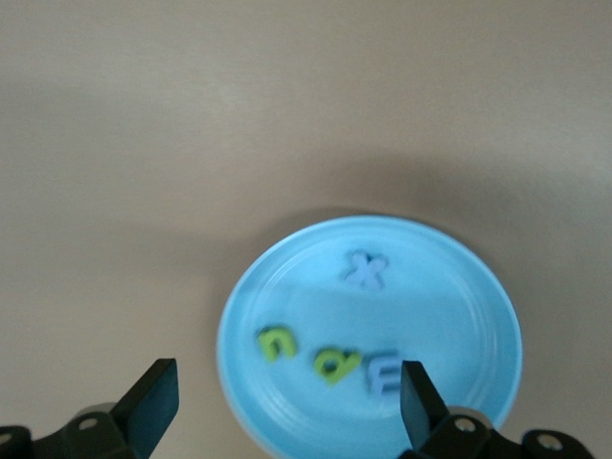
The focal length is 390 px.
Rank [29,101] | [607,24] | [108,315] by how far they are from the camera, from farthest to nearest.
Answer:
[108,315] → [29,101] → [607,24]

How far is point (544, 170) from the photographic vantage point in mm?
243

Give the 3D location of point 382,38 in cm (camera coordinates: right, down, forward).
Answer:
(4.7, -11.7, 23.6)

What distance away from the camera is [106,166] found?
0.887 feet

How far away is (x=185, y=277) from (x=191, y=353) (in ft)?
0.203

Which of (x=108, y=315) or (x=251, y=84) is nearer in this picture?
(x=251, y=84)

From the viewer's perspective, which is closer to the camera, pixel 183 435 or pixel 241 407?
pixel 241 407

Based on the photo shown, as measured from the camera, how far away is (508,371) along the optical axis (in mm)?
245

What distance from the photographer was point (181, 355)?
0.975ft

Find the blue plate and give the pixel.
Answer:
(440, 311)

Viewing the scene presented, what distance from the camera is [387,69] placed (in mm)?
239

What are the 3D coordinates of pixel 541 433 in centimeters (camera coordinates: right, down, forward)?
(6.1, 5.3, 9.6)

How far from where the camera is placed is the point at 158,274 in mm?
284

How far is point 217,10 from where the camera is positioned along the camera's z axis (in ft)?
0.793

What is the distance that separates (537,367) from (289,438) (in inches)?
7.44

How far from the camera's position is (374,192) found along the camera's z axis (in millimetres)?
256

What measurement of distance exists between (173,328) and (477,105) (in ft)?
0.865
